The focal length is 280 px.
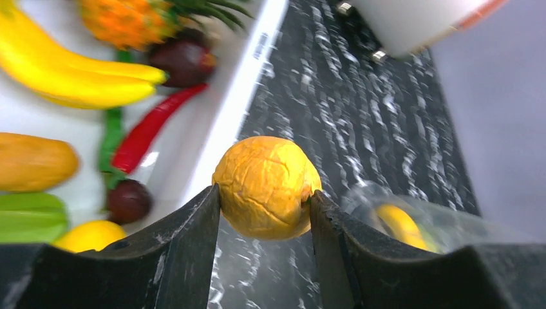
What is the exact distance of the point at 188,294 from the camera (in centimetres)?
8.4

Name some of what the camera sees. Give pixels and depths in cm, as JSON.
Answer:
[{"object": "red chili", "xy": [151, 129], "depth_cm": 34.1}]

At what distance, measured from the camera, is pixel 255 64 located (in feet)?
0.951

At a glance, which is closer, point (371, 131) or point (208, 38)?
point (208, 38)

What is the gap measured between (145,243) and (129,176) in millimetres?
293

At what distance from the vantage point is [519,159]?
672 mm

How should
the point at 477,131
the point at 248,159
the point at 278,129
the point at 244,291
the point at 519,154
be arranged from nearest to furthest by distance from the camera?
1. the point at 248,159
2. the point at 244,291
3. the point at 278,129
4. the point at 519,154
5. the point at 477,131

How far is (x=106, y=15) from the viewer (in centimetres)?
27.5

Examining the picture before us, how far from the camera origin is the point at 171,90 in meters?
0.380

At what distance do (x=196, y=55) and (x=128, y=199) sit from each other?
0.612ft

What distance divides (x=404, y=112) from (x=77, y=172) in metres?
0.635

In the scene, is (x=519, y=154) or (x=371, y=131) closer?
(x=371, y=131)

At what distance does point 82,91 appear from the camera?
0.281 metres

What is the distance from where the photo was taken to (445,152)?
0.697 m

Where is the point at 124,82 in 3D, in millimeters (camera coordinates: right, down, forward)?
(-151, -78, 291)

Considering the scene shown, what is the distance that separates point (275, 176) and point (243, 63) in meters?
0.189

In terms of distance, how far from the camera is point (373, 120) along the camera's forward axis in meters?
0.584

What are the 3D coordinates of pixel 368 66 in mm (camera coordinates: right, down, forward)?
(220, -198, 606)
